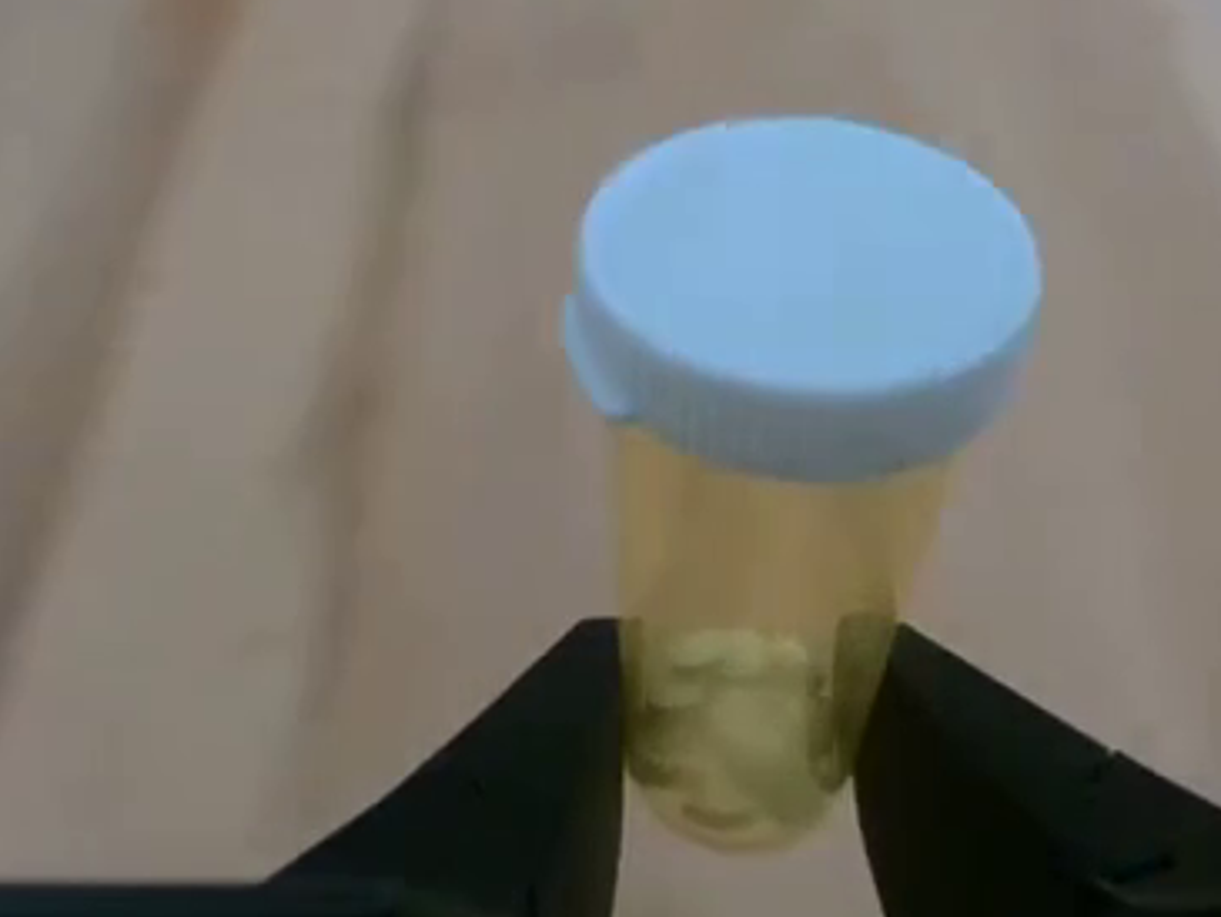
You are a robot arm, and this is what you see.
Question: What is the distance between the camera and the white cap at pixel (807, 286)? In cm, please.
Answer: About 5.9 centimetres.

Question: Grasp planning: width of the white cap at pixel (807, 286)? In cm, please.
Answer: About 2.5 centimetres.

